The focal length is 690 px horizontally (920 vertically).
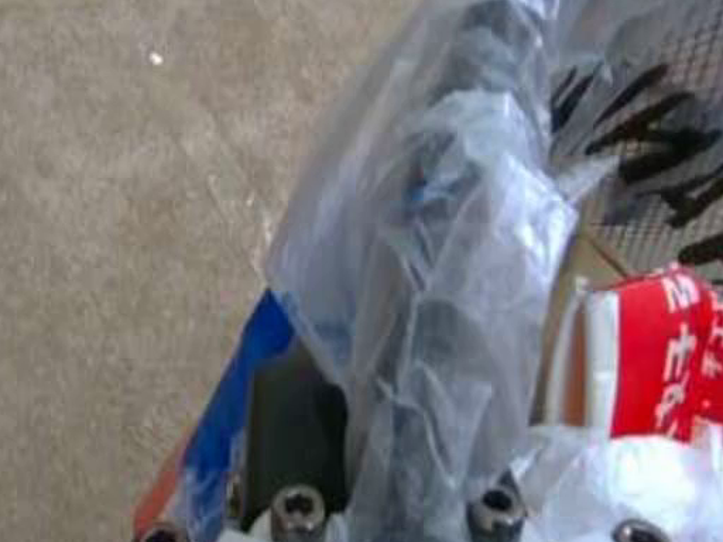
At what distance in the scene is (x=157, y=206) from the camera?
22.74 inches

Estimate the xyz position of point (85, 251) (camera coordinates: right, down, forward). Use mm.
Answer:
(-215, -12, 524)

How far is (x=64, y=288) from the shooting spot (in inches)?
19.76

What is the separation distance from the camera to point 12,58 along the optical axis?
582mm

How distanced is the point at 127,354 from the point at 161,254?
0.08 m

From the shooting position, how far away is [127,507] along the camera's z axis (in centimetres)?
44.6

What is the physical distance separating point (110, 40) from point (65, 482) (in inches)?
13.43

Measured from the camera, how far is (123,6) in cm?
67.3

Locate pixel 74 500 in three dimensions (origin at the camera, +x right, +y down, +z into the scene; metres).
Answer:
(-0.188, 0.113, 0.432)

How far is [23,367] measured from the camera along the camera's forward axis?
45.9 cm

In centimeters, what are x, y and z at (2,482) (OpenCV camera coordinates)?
(-23.0, 10.1, 41.7)

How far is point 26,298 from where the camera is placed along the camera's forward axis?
1.587 ft

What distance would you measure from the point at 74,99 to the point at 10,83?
0.05m

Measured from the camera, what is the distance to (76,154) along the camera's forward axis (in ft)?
1.85

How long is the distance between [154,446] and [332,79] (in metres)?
0.40

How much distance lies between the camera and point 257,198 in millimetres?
632
